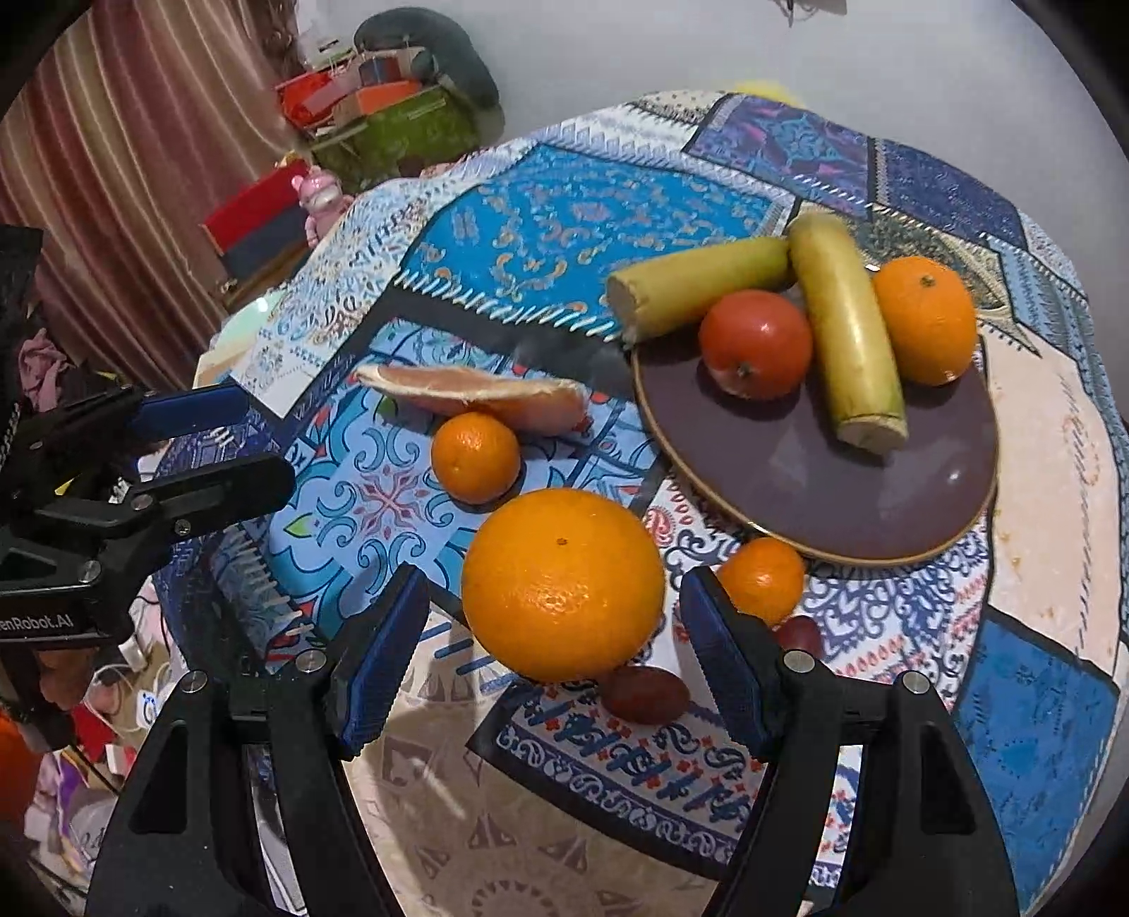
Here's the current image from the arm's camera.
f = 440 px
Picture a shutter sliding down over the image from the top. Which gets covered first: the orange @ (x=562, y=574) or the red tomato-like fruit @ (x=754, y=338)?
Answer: the red tomato-like fruit
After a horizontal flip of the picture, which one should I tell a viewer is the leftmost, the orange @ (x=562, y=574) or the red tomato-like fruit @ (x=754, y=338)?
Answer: the red tomato-like fruit
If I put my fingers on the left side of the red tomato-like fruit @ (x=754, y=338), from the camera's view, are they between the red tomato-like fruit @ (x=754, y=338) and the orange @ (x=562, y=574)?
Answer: yes
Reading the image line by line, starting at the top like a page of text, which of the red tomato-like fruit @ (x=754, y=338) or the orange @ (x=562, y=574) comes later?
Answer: the orange
